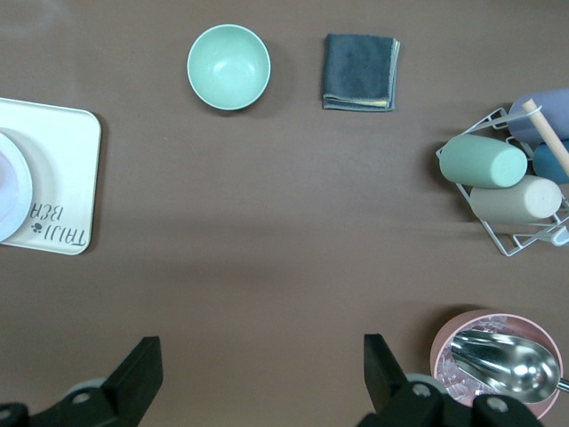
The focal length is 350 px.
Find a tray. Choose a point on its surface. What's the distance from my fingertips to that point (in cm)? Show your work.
Where the fingertips would meet: pixel (264, 340), depth ≈ 16.4 cm
Tray: pixel (58, 138), depth ≈ 62.2 cm
Ahead = object depth − fingertip depth = 62.2 − 16.4 = 45.8 cm
Right of the fingertips ≈ -40.6 cm
Down from the fingertips ≈ -19.9 cm
Straight-line distance = √(ahead² + right² + down²) = √(45.8² + (-40.6)² + (-19.9)²) = 64.4 cm
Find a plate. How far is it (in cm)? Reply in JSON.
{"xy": [14, 171], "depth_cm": 63.1}
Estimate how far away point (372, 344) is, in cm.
13.7
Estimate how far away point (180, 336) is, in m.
0.648
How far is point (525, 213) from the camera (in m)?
0.458
